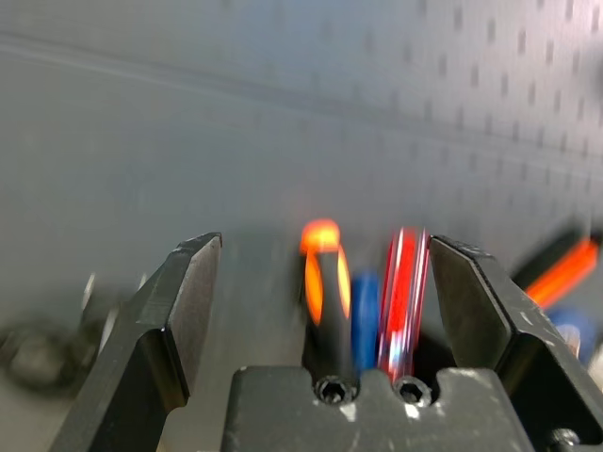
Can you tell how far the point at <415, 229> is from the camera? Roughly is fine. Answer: Estimated at 25 cm.
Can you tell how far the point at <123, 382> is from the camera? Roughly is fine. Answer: Estimated at 7 cm.
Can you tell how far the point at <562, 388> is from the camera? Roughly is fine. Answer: Estimated at 7 cm.
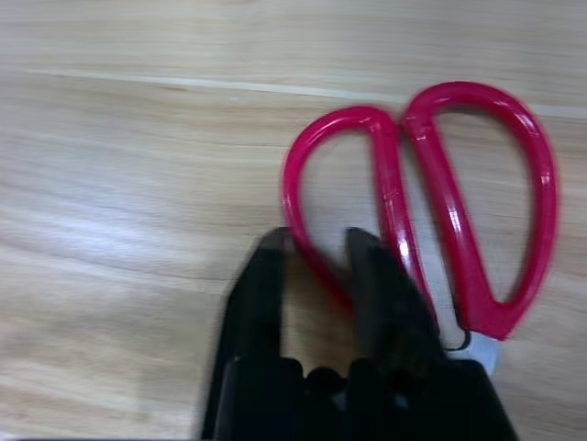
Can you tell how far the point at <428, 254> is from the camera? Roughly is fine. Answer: Estimated at 12 cm.
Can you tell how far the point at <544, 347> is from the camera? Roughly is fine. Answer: Estimated at 11 cm.
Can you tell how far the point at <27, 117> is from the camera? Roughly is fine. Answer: Estimated at 15 cm.
